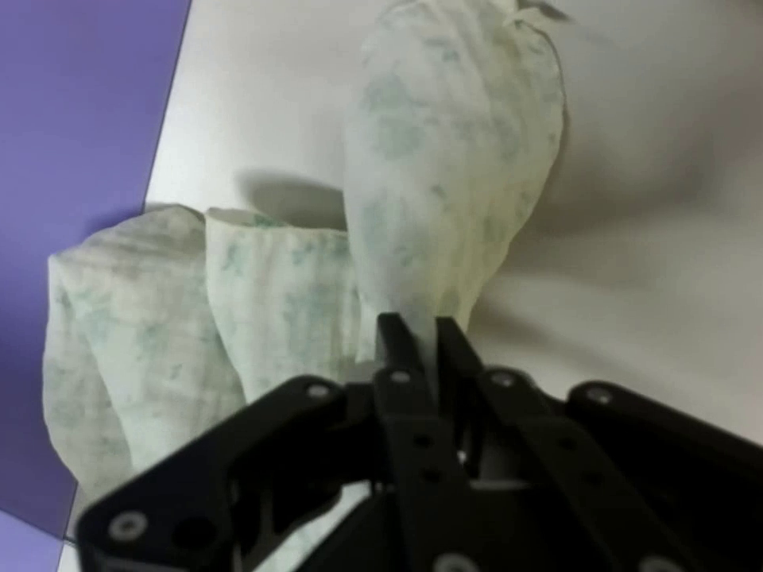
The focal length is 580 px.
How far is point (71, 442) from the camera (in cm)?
21.1
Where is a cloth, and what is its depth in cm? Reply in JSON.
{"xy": [220, 303], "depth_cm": 18.4}
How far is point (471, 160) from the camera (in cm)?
16.8
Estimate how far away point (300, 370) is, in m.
0.179
